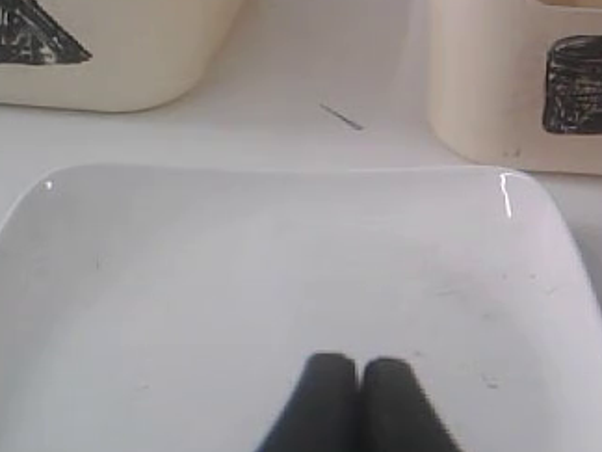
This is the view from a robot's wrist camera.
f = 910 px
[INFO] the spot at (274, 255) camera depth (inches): 16.7
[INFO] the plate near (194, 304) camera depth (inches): 15.8
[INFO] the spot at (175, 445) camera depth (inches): 13.4
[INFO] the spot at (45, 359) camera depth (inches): 14.9
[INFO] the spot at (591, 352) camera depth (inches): 14.2
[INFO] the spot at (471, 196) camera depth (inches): 17.4
